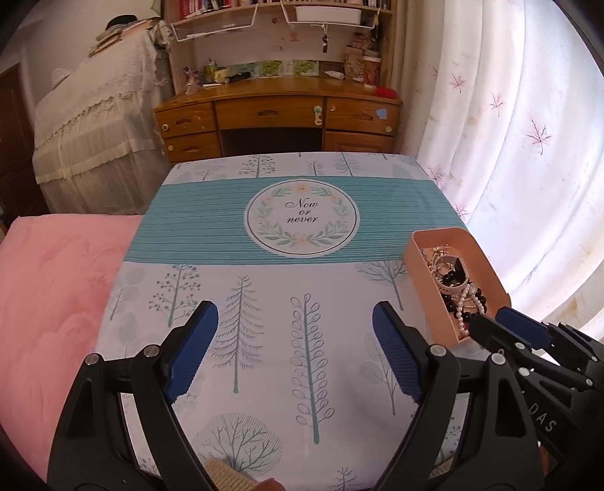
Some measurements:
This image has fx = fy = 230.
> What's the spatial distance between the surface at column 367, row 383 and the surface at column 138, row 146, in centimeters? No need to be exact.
133 centimeters
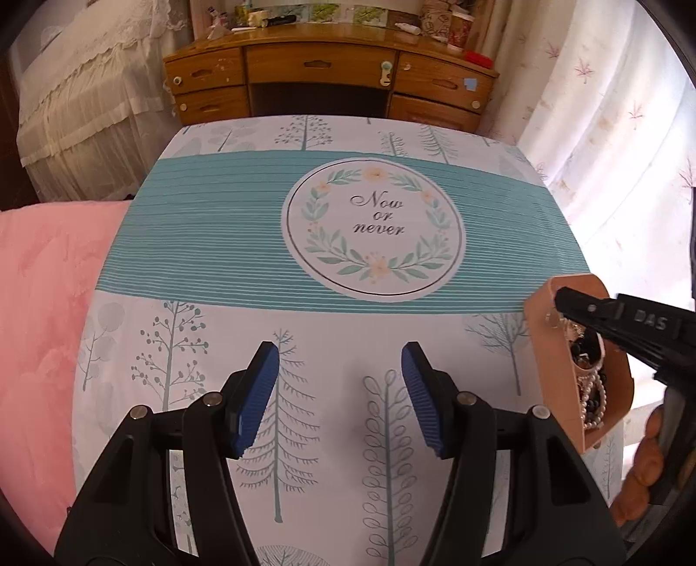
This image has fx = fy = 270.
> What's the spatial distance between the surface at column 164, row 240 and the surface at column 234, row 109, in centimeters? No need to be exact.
83 centimeters
